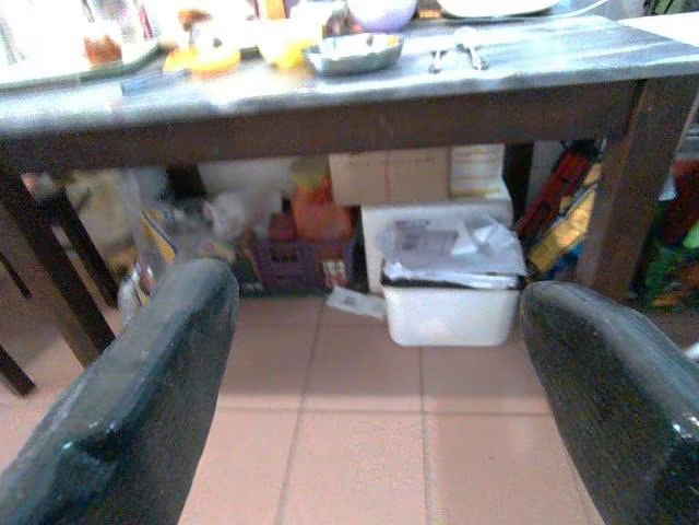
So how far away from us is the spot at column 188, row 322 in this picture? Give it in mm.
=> 72
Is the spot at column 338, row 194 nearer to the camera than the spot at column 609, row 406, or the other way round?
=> spot at column 609, row 406
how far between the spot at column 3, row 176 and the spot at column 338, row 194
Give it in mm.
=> 685
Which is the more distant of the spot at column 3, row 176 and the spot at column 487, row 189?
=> spot at column 487, row 189
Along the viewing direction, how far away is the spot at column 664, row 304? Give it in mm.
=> 1086
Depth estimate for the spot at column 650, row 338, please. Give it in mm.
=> 71
